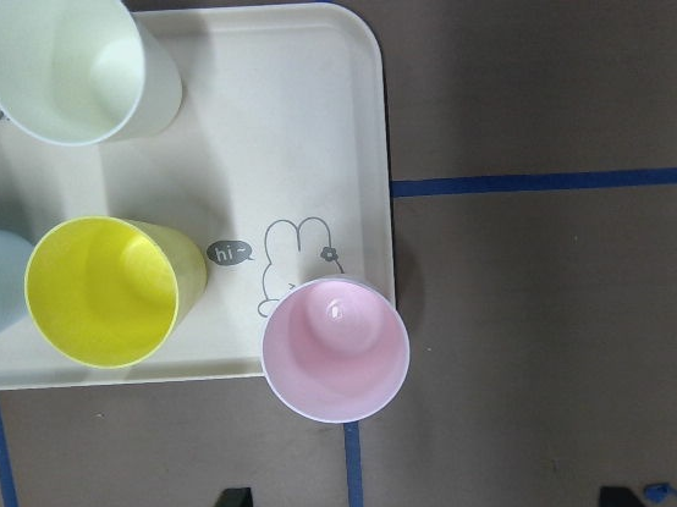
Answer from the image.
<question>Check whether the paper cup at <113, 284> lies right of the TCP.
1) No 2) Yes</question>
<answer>1</answer>
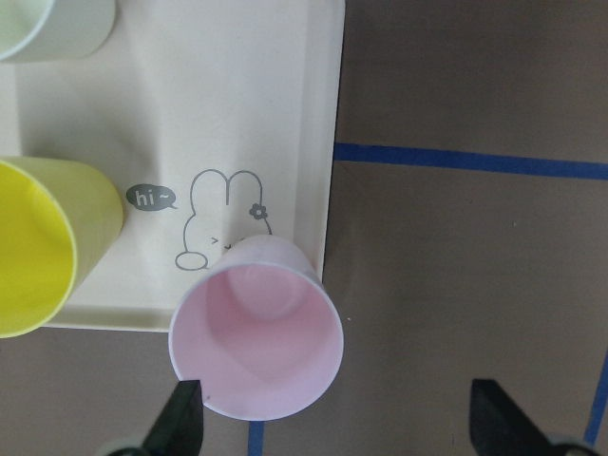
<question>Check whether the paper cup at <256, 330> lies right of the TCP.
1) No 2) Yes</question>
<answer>1</answer>
